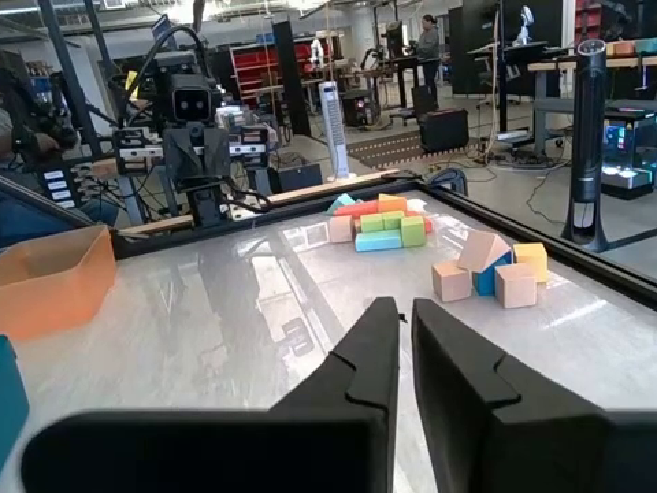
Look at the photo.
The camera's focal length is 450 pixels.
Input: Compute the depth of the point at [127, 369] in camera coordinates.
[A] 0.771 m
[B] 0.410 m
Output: [B] 0.410 m
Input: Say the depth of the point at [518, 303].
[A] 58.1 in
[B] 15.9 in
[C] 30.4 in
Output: [B] 15.9 in
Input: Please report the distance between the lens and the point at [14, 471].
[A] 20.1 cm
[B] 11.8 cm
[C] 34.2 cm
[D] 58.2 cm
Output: [C] 34.2 cm
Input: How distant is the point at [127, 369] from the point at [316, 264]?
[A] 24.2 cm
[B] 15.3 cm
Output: [A] 24.2 cm
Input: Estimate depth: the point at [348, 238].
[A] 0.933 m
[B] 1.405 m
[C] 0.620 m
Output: [C] 0.620 m
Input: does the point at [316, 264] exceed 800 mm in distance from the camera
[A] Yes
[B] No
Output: [B] No
